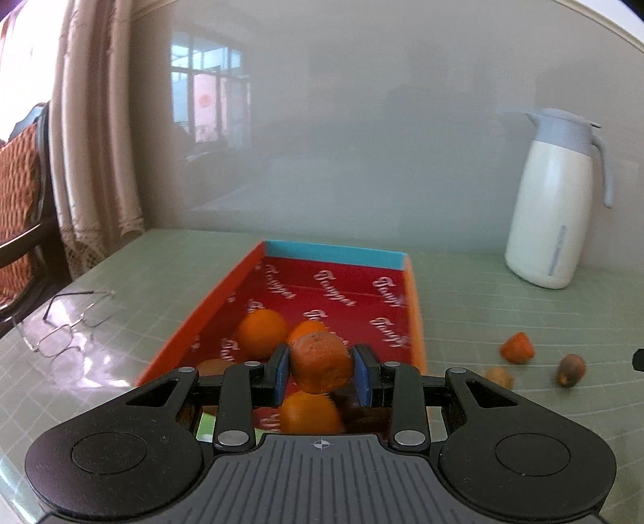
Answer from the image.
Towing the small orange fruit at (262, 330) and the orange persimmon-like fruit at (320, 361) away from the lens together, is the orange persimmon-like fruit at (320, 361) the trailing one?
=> Yes.
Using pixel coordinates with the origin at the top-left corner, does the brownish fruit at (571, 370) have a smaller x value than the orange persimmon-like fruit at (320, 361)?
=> No.
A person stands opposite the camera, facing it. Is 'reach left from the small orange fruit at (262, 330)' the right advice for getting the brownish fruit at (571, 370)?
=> Yes.
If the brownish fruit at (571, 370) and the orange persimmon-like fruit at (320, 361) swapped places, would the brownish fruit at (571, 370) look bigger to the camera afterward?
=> Yes.
